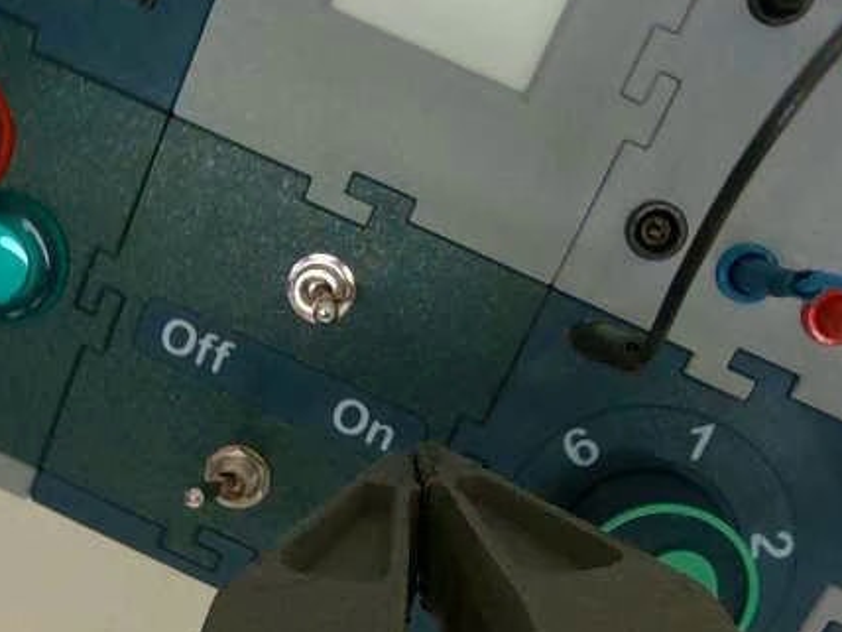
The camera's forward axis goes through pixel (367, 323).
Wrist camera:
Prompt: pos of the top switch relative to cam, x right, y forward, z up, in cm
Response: -1.1, 20.4, 0.9

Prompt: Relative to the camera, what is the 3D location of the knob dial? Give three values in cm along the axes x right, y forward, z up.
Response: 7.2, 18.7, -4.8

